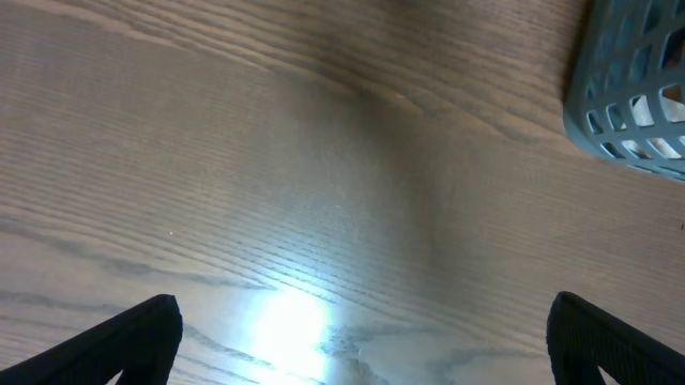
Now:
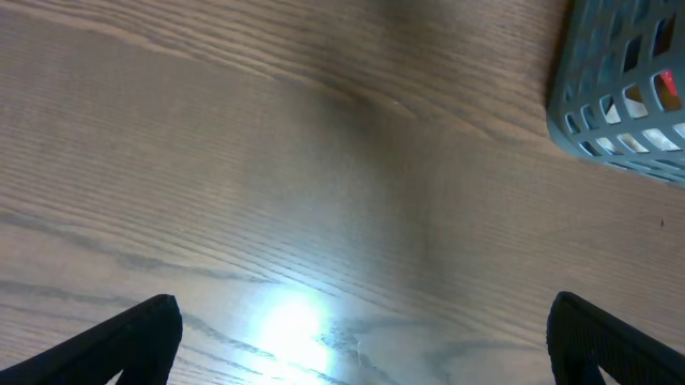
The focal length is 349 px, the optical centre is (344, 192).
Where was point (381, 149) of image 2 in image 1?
[384, 147]
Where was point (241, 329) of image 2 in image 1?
[236, 338]
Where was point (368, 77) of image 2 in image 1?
[371, 68]
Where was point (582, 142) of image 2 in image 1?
[604, 143]
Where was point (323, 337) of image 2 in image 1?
[323, 345]
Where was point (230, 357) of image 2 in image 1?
[225, 366]
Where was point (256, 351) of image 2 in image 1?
[252, 359]
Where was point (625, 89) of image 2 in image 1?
[663, 89]
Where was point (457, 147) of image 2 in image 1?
[466, 144]
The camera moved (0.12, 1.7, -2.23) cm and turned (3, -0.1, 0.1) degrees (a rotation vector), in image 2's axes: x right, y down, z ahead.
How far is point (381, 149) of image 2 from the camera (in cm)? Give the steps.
Match in image 1: (384, 147)
Lens distortion: small
With the camera's turn undone = (384, 147) rotated by (-3, 0.1, -0.1) degrees = (384, 165)
Parallax in y = 165 - 149 = 16 px
Pixels from centre = 165 - 192 = -27 px
Depth = (focal length * move down - pixels from centre * move ahead) / parallax = (349 * 1.7 - (-27) * (-2.23)) / 16 = (593.3 - 60.21) / 16 = 533.09 / 16 = 33.3 cm
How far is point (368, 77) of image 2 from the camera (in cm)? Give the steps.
Match in image 1: (371, 68)
Lens distortion: small
With the camera's turn undone = (371, 68) rotated by (-3, 0.1, -0.1) degrees = (371, 88)
Parallax in y = 88 - 77 = 11 px
Pixels from centre = 88 - 192 = -104 px
Depth = (focal length * move down - pixels from centre * move ahead) / parallax = (349 * 1.7 - (-104) * (-2.23)) / 11 = (593.3 - 231.92) / 11 = 361.38 / 11 = 32.9 cm
